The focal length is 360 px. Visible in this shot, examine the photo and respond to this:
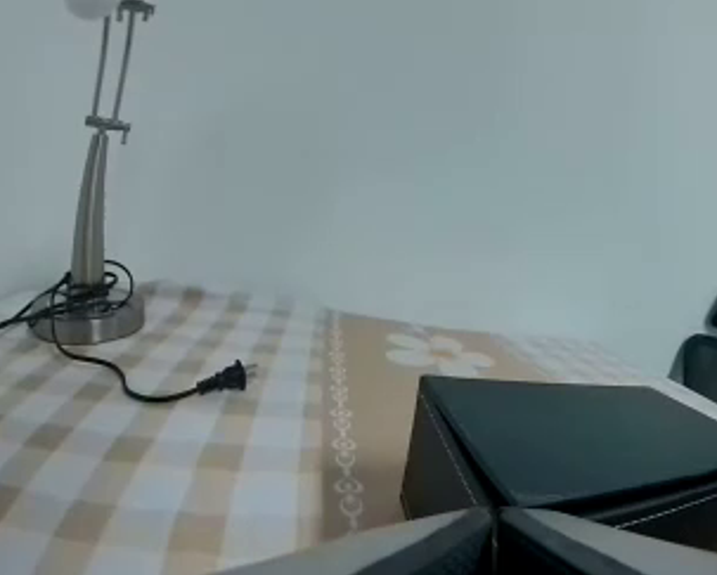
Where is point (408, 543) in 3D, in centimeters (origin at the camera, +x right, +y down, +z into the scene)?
(0.8, 6.2, 7.5)

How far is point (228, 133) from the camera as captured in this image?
61.2 centimetres

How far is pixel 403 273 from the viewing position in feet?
2.24

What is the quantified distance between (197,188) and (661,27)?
1.12 m

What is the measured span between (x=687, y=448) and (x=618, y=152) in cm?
80.8

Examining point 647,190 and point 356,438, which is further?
point 647,190

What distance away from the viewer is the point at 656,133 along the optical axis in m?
0.67

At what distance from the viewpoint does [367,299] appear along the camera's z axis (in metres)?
0.69

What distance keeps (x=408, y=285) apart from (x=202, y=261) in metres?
0.37

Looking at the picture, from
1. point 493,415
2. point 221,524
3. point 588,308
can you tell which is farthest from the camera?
point 588,308

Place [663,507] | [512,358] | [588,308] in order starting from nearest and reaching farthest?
1. [663,507]
2. [512,358]
3. [588,308]

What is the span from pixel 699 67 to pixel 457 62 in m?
0.77

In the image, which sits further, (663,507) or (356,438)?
(356,438)

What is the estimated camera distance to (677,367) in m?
0.82

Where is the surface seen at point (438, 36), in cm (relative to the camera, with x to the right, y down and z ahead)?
(11.6, -47.2, 60.3)

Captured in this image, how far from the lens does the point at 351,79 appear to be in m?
0.61

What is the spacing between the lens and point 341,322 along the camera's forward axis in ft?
2.06

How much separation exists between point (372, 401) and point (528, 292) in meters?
0.51

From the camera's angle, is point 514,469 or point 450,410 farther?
point 450,410

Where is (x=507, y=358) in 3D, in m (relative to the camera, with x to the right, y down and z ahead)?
(0.245, 0.118, 0.552)

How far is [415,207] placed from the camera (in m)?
0.66

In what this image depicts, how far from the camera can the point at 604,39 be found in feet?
2.02

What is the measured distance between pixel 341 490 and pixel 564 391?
168 mm
